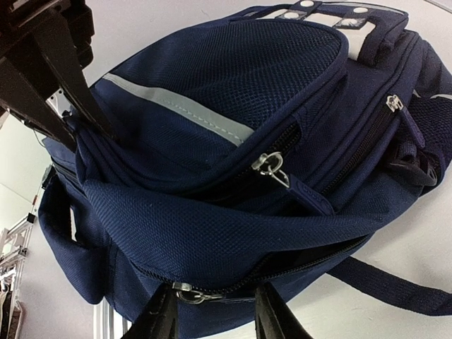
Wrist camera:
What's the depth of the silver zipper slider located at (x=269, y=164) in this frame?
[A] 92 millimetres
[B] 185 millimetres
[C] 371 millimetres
[A] 92 millimetres

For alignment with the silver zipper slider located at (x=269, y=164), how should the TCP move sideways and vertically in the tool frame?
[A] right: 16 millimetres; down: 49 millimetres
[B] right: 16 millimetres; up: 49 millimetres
[B] right: 16 millimetres; up: 49 millimetres

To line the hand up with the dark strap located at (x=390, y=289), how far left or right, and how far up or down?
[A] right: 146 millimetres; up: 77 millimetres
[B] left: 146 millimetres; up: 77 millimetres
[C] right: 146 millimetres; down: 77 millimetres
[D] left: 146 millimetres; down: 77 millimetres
[C] right: 146 millimetres; down: 77 millimetres

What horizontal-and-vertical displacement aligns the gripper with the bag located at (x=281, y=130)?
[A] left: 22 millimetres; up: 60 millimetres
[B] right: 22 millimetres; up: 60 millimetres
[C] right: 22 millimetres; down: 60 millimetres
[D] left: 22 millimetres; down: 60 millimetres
[B] right: 22 millimetres; up: 60 millimetres

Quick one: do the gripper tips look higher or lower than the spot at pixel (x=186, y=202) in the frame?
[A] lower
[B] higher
[A] lower

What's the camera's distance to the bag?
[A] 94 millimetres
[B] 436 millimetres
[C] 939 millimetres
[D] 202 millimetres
[A] 94 millimetres

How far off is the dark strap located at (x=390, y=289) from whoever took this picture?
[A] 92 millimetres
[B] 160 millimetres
[B] 160 millimetres

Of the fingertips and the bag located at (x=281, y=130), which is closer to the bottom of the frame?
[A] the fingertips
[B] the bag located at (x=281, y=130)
[A] the fingertips

